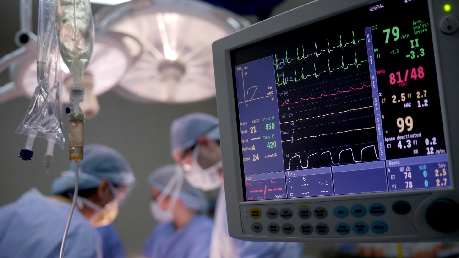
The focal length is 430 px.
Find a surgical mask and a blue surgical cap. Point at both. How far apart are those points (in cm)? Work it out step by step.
Surgical mask: at (165, 193), depth ≈ 147.2 cm
Blue surgical cap: at (96, 169), depth ≈ 134.3 cm
Offset in the image plane ≈ 21.9 cm
Depth offset = 147.2 - 134.3 = 12.9 cm
Total distance = sqrt(offset in the image plane^2 + depth offset^2) = sqrt(21.9^2 + 12.9^2) = 25.4 cm
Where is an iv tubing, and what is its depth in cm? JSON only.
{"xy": [71, 209], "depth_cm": 53.3}
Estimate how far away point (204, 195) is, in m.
1.49
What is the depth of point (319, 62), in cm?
46.4
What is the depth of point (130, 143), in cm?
142.1
